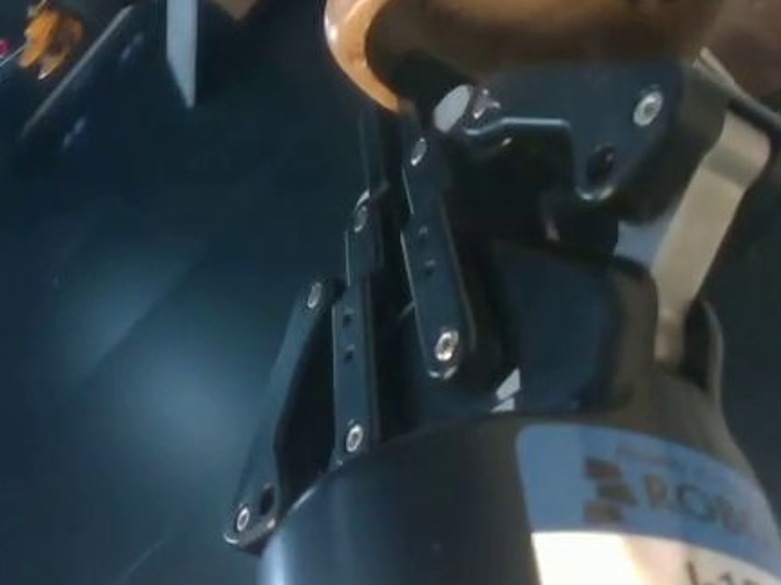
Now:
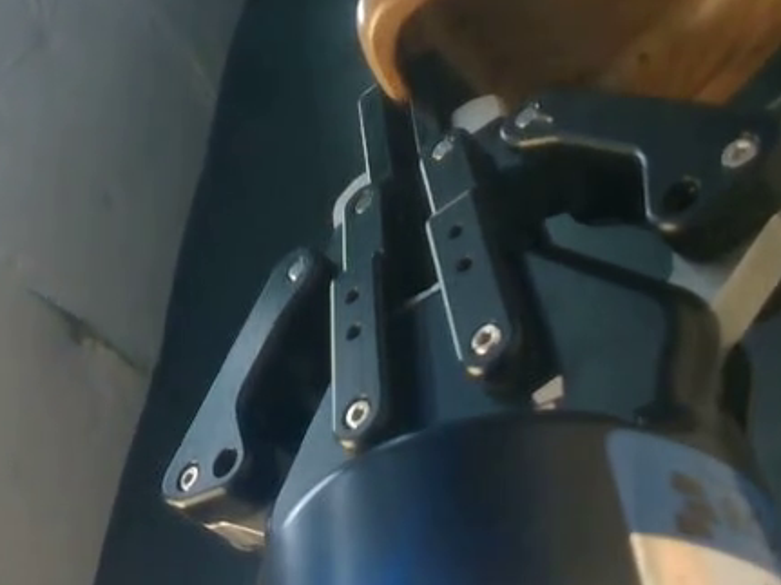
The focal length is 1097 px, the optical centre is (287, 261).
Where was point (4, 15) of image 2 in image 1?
out of view
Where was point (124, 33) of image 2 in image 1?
out of view
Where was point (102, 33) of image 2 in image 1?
out of view
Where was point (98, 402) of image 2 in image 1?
out of view
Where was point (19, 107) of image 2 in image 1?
out of view
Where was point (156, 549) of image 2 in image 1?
out of view
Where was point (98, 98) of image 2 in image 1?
out of view
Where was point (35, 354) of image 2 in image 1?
out of view
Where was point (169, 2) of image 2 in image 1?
out of view
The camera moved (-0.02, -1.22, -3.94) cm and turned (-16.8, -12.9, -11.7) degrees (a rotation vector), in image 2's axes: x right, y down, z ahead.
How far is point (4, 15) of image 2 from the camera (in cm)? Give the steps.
In image 1: out of view, so can't triangulate
Depth by eye ≈ 251.8 cm
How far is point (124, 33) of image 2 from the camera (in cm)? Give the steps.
In image 1: out of view, so can't triangulate
Depth by eye ≈ 283.1 cm
